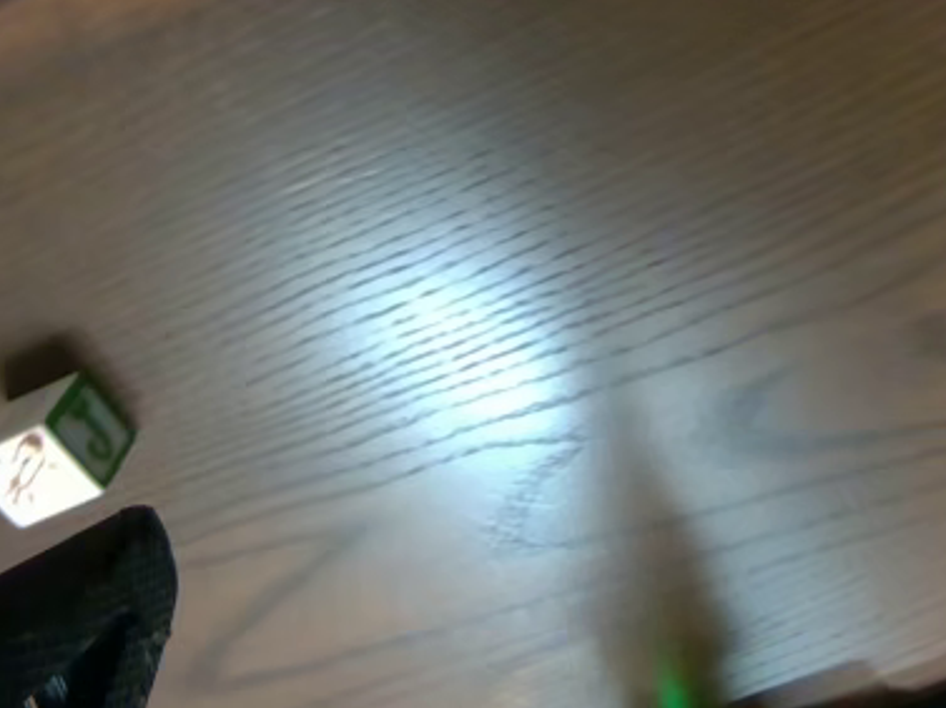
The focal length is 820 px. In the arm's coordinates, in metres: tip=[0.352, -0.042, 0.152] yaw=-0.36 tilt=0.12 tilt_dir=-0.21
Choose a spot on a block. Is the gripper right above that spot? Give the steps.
Block: at (46, 455)
Where the gripper would land: (500, 174)
Gap right in the image ≈ -0.138 m
Gap up in the image ≈ -0.074 m
Image right, in the arm's axes = (cos(yaw), sin(yaw)) = (cos(-0.36), sin(-0.36)) = (0.936, -0.352)
Image up, in the arm's axes = (-sin(yaw), cos(yaw)) = (0.352, 0.936)
Move = gap right × image right + gap up × image up = -0.138 × (0.936, -0.352) + (-0.074) × (0.352, 0.936) = (-0.155, -0.021) m
New position = tip + move = (0.352, -0.042) + (-0.155, -0.021) = (0.197, -0.063) m
Distance to move = √((-0.155)² + (-0.021)²) = 0.156 m
Lined up (within 0.02 m)? 0.156 ≥ 0.02, so no
